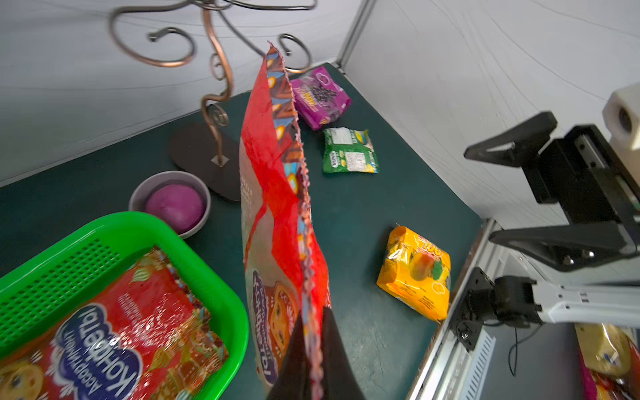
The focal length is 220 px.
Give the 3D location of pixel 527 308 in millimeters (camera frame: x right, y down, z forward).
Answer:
(417, 212, 443)

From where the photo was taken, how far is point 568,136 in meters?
0.22

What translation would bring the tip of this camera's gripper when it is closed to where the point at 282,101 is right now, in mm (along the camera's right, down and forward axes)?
(-17, -93, 15)

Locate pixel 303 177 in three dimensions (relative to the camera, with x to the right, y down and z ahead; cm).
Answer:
(-0.5, -0.6, 8.9)

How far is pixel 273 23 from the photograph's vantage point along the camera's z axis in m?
0.53

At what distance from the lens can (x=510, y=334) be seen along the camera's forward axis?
56.8cm

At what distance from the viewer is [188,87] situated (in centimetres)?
48.3

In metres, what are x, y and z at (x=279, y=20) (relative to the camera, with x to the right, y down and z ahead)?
(-0.088, -0.388, 0.534)

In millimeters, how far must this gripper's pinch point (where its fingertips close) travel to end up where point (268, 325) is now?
44

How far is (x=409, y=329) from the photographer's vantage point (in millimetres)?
487

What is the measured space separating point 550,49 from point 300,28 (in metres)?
0.57

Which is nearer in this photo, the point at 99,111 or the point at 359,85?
the point at 99,111

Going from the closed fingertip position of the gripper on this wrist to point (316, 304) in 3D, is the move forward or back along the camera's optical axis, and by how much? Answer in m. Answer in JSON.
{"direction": "back", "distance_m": 0.019}

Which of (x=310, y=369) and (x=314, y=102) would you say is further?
(x=314, y=102)

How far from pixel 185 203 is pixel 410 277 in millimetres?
443

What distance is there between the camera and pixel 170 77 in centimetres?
43.9

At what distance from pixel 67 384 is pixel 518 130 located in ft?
1.87

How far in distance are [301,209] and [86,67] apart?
1.474 ft

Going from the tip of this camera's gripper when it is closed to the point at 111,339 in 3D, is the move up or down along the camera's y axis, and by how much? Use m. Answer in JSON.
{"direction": "down", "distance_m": 0.124}

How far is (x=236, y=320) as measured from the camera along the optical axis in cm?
30.4

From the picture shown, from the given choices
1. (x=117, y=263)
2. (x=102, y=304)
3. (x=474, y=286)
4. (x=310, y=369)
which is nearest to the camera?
(x=310, y=369)

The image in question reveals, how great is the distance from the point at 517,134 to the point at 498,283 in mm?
401

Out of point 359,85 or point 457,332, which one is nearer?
point 457,332

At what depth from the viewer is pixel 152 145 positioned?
0.46m

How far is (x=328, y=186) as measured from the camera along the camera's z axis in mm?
563

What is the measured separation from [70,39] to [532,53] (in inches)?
33.03

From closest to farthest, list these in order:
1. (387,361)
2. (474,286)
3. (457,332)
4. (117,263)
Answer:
(117,263)
(387,361)
(457,332)
(474,286)
